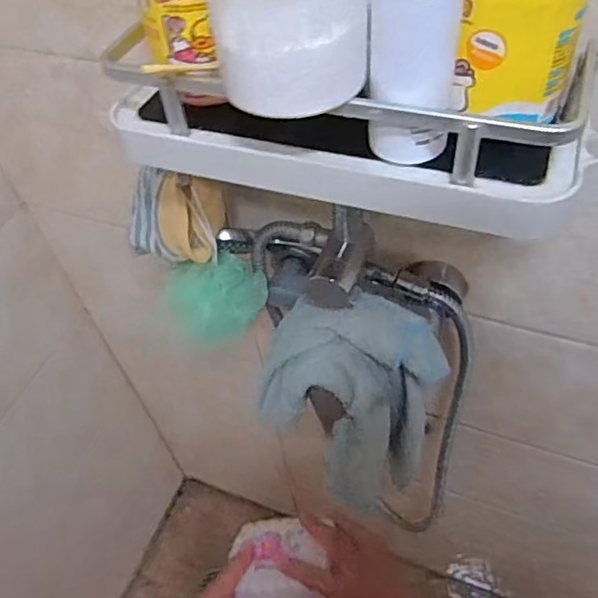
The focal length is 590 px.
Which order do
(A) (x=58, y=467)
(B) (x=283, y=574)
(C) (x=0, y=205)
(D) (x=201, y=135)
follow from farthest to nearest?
(A) (x=58, y=467)
(C) (x=0, y=205)
(B) (x=283, y=574)
(D) (x=201, y=135)

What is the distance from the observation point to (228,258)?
21.45 inches

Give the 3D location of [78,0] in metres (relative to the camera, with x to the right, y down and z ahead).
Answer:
(-0.179, -0.242, 0.464)

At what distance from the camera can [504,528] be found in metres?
1.144

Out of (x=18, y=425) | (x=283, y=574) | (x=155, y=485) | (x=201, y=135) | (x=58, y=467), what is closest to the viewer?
(x=201, y=135)

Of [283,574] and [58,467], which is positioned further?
[58,467]

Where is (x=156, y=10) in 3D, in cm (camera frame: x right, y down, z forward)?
(-8.6, -17.4, 34.6)

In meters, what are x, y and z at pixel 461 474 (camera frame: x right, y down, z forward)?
(0.313, 0.337, 1.153)

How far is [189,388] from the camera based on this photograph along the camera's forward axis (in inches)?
39.89

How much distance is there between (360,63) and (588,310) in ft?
1.100

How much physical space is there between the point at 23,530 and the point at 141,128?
0.828m

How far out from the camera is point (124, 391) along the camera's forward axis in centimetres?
105.4

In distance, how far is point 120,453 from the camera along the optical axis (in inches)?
43.54

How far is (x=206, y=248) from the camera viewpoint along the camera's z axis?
0.515 m

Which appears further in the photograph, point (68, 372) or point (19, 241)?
point (68, 372)

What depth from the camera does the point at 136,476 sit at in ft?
3.831

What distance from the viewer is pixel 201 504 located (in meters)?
1.424

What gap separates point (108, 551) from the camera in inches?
46.99

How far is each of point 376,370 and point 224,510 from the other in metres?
1.057

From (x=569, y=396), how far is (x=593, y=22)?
0.417 m

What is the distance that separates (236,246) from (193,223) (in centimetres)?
6.0

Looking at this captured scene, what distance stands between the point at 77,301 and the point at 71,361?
0.103 meters
